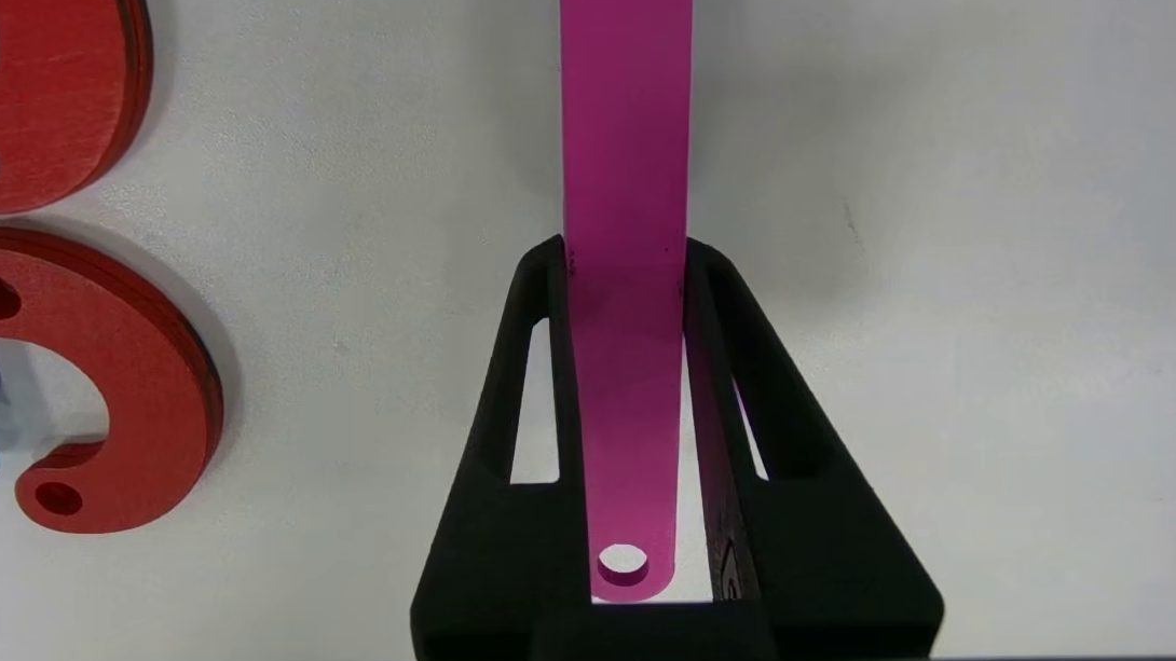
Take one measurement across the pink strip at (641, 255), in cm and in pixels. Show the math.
Physical size ≈ 1.9 cm
Endpoints: (568, 255), (684, 255)
Size in the image = 684 - 568 = 116 px
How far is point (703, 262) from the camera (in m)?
0.115
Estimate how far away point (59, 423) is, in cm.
15.1
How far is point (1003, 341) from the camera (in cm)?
14.5
